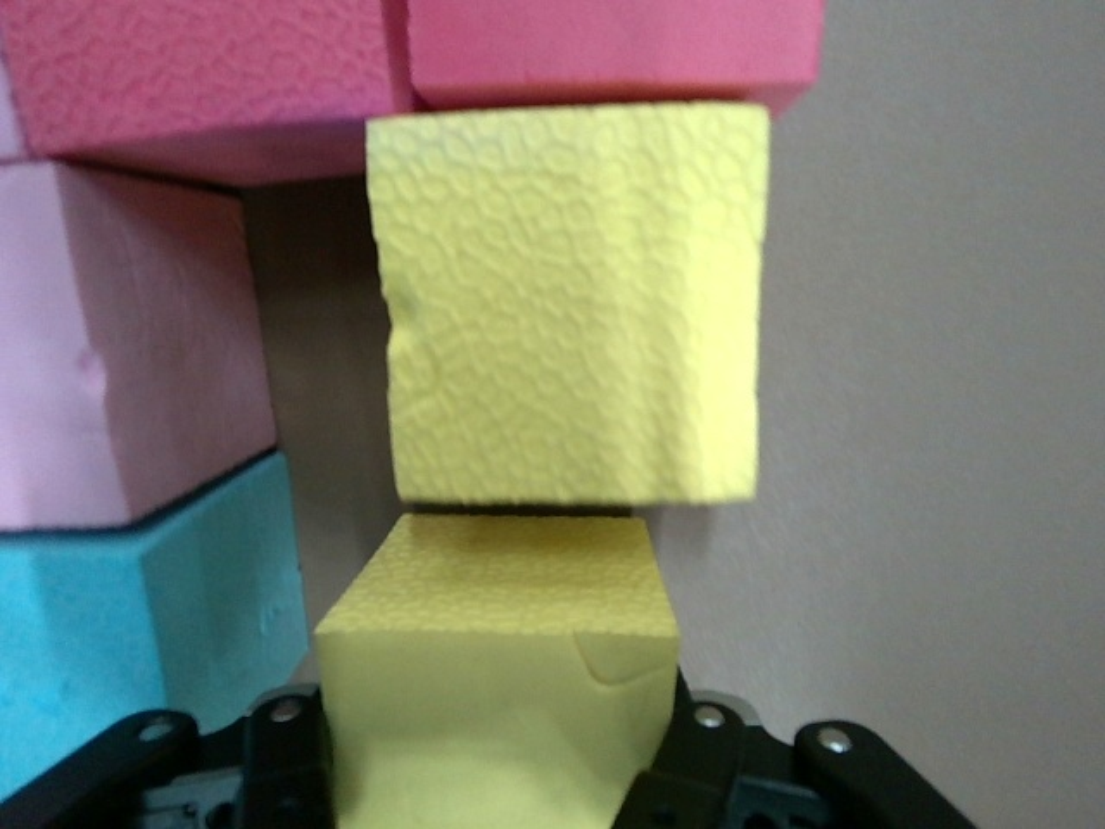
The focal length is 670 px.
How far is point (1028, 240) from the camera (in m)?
0.149
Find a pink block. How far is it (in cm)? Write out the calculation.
Location: (135, 387)
Edge pixels: (137, 180), (137, 517)
Span in pixels = 517 - 180 = 337 px
Physical span ≈ 6.2 cm
Depth = focal length * physical span / span in pixels = 670 * 6.2 / 337 = 12.3 cm
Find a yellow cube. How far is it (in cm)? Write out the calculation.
Location: (501, 651)
Edge pixels: (322, 671), (675, 671)
Span in pixels = 675 - 322 = 353 px
Physical span ≈ 5.8 cm
Depth = focal length * physical span / span in pixels = 670 * 5.8 / 353 = 11.0 cm
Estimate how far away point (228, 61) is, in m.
0.101
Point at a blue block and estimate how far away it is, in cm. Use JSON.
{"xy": [170, 612], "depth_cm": 12.8}
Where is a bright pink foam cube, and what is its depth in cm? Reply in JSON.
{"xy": [244, 94], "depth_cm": 10.2}
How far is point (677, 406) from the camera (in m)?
0.102
